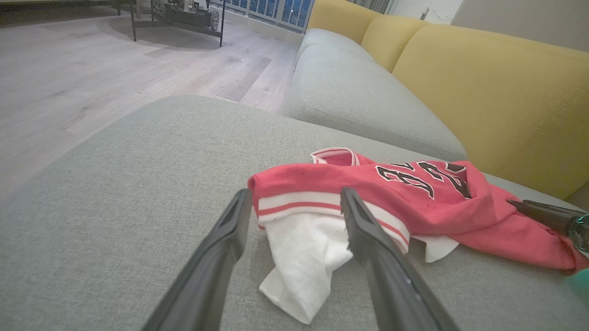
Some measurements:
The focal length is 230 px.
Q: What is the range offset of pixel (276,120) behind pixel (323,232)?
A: 8.6in
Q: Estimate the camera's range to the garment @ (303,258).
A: 6.2in
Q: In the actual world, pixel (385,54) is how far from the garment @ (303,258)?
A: 65.8in
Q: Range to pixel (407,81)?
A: 45.7in
